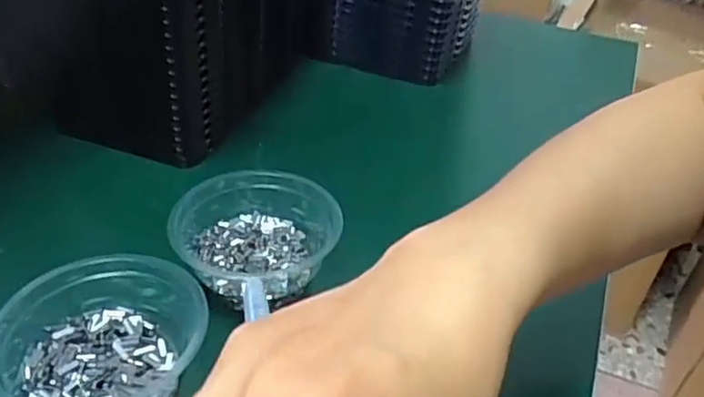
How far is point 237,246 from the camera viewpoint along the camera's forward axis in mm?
436

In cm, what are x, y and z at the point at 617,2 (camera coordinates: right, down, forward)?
(70.8, -52.4, 165.2)

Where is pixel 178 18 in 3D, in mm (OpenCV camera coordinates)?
(-130, -135, 464)

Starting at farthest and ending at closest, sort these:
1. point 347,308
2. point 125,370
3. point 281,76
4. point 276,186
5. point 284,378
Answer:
1. point 281,76
2. point 276,186
3. point 125,370
4. point 347,308
5. point 284,378

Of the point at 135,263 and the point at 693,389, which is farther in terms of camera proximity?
the point at 693,389

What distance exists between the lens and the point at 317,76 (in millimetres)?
716

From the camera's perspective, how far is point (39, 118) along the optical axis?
1.901ft

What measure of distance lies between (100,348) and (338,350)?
0.242m

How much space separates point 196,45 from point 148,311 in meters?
0.224

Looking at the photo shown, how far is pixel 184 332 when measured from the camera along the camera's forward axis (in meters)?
0.377

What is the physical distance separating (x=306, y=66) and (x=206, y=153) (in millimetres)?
206

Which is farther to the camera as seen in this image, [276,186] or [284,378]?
[276,186]

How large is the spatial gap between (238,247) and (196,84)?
0.158 meters

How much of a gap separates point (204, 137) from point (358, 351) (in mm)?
414

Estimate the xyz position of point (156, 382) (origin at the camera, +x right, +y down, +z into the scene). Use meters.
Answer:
(-0.114, 0.107, 0.360)

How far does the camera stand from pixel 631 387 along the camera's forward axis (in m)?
1.329

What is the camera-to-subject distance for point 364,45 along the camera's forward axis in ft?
2.294

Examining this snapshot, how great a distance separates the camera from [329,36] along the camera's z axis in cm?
70.1

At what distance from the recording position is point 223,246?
43.3cm

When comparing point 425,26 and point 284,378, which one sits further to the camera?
point 425,26

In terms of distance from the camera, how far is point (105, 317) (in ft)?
1.232

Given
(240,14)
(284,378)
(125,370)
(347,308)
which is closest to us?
(284,378)
